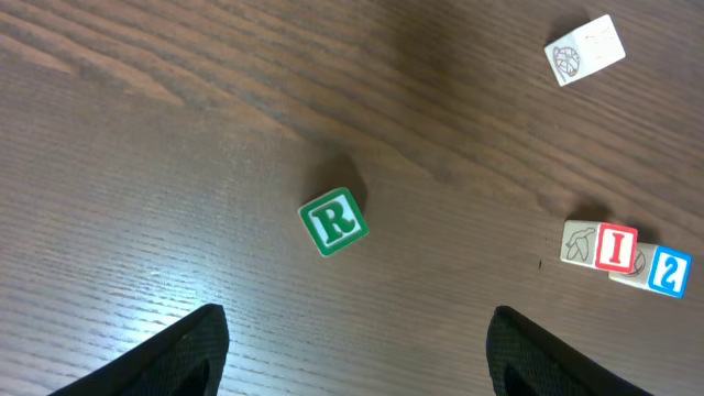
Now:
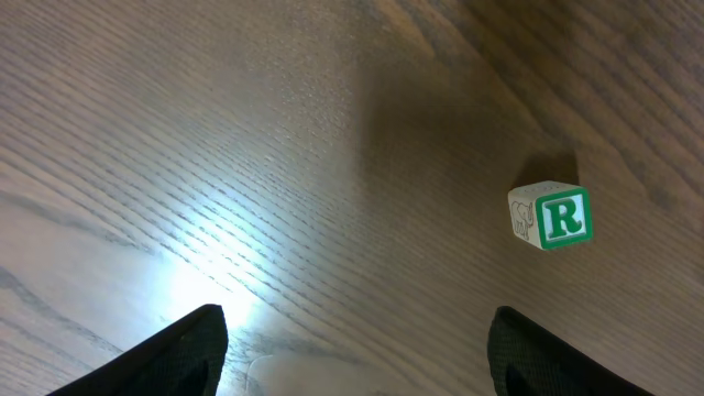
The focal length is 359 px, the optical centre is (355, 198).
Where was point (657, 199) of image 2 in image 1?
[443, 179]
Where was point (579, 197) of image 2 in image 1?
[342, 198]
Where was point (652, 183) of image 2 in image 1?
[433, 165]
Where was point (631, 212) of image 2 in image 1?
[425, 197]
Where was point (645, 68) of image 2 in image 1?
[387, 69]
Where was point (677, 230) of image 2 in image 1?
[472, 202]
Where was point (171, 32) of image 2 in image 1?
out of view
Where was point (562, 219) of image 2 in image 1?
[334, 222]
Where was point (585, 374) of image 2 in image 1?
on the gripper
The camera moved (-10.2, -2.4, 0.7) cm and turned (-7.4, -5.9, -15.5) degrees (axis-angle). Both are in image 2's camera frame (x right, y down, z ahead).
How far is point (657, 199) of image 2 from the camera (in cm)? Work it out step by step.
In image 1: (443, 179)
Lens distortion: small
With the camera's turn undone = (443, 179) rotated by (7.4, 5.9, 15.5) degrees = (493, 162)
Parallax in x = 493 − 657 = -164 px
Pixels from centre = 493 − 355 = 138 px
Depth = (focal length × move right − pixels from centre × move ahead) / parallax = (359 × (-10.2) − 138 × 0.7) / (-164) = (-3661.8 − 96.6) / (-164) = -3758.4 / (-164) = 22.9 cm
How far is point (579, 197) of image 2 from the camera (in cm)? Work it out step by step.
In image 1: (342, 198)
Lens distortion: small
With the camera's turn undone = (342, 198) rotated by (7.4, 5.9, 15.5) degrees = (385, 153)
Parallax in x = 385 − 579 = -194 px
Pixels from centre = 385 − 355 = 30 px
Depth = (focal length × move right − pixels from centre × move ahead) / parallax = (359 × (-10.2) − 30 × 0.7) / (-194) = (-3661.8 − 21) / (-194) = -3682.8 / (-194) = 19.0 cm
